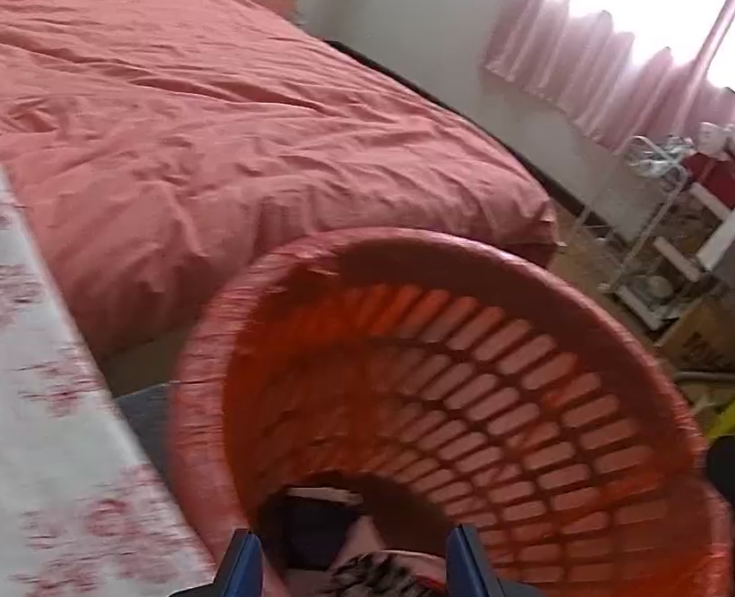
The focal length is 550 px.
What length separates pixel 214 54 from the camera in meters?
1.23

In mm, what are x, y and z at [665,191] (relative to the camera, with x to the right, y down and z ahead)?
(1027, -417, 1713)

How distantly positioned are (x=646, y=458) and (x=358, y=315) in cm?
19.5

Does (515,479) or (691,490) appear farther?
(515,479)

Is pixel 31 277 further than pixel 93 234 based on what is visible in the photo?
No

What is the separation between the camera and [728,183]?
1.52 metres

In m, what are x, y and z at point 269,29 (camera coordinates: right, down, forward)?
(-0.287, -0.835, 1.529)

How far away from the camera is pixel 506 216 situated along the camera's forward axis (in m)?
1.10

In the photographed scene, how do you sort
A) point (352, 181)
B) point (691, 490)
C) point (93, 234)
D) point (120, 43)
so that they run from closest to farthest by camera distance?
point (691, 490)
point (93, 234)
point (352, 181)
point (120, 43)

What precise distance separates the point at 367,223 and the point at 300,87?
48.9 cm

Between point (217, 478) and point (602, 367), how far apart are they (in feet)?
0.82

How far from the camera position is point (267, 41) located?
1.42m

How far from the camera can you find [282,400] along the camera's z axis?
0.33 m

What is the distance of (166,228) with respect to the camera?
0.65m

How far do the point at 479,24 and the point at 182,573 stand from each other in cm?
282.7

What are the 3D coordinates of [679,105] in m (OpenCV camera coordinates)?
(1.212, -0.822, 1.847)

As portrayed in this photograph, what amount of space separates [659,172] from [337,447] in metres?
1.74

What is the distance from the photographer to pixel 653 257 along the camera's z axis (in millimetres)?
1902

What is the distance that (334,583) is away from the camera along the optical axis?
1.037 ft

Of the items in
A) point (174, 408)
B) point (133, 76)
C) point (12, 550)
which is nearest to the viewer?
point (12, 550)

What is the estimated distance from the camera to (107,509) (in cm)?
14.0

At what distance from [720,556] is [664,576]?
0.119 ft

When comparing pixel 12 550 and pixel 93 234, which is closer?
pixel 12 550
